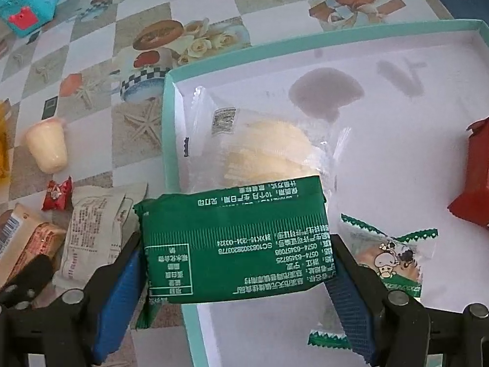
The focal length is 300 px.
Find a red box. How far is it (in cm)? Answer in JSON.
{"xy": [485, 171], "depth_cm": 14.0}
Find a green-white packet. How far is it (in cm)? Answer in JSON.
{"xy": [398, 259], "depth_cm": 14.0}
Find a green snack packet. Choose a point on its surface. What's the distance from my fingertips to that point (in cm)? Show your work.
Where the fingertips would meet: pixel (234, 240), depth ≈ 12.9 cm
Green snack packet: pixel (247, 241), depth ≈ 10.0 cm
Forward = object depth - fingertip depth = 10.0 - 12.9 = -2.9 cm
Right of the fingertips ≈ 0.4 cm
Down from the fingertips ≈ -0.8 cm
Total distance = sqrt(forward^2 + right^2 + down^2) = sqrt((-2.9)^2 + 0.4^2 + (-0.8)^2) = 3.0 cm
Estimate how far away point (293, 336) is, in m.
0.15
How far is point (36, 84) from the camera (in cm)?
28.9
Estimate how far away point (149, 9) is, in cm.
29.5
